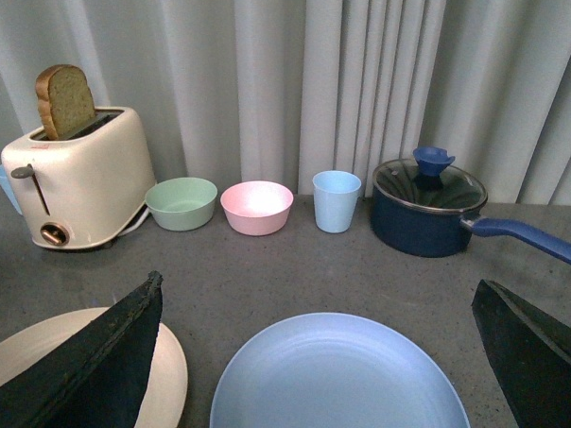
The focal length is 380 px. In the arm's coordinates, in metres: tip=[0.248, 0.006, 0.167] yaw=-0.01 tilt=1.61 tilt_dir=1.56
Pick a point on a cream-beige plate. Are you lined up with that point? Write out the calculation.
Cream-beige plate: at (20, 351)
Spot straight below the gripper: below the picture
Gap right in the picture ≈ -0.286 m
Gap up in the picture ≈ 0.190 m
Picture right, in the arm's axes = (cos(yaw), sin(yaw)) = (cos(-0.01), sin(-0.01)) = (1.000, -0.010)
Picture up, in the arm's axes = (-sin(yaw), cos(yaw)) = (0.010, 1.000)
Move = gap right * picture right + gap up * picture up = -0.286 * (1.000, -0.010) + 0.190 * (0.010, 1.000) = (-0.284, 0.193) m
Goal = tip + move = (0.248, 0.006) + (-0.284, 0.193) = (-0.036, 0.199) m
Length of the move = sqrt((-0.284)^2 + 0.193^2) = 0.343 m
Lined up (within 0.02 m)? 0.343 >= 0.02, so no
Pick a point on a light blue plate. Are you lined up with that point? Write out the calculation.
Light blue plate: at (331, 370)
Spot straight below the gripper: below the picture
Gap right in the picture ≈ 0.033 m
Gap up in the picture ≈ 0.183 m
Picture right, in the arm's axes = (cos(yaw), sin(yaw)) = (cos(-0.01), sin(-0.01)) = (1.000, -0.010)
Picture up, in the arm's axes = (-sin(yaw), cos(yaw)) = (0.010, 1.000)
Move = gap right * picture right + gap up * picture up = 0.033 * (1.000, -0.010) + 0.183 * (0.010, 1.000) = (0.035, 0.183) m
Goal = tip + move = (0.248, 0.006) + (0.035, 0.183) = (0.283, 0.189) m
Length of the move = sqrt(0.035^2 + 0.183^2) = 0.186 m
Lined up (within 0.02 m)? 0.186 >= 0.02, so no
